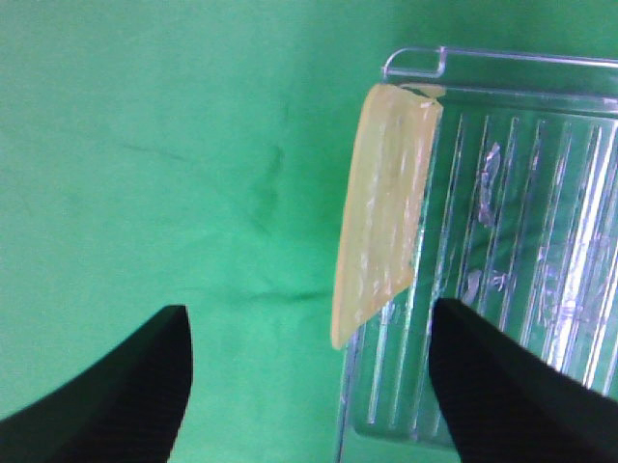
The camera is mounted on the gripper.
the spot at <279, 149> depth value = 0.229 m
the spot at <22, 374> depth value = 0.276 m
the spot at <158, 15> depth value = 0.224 m
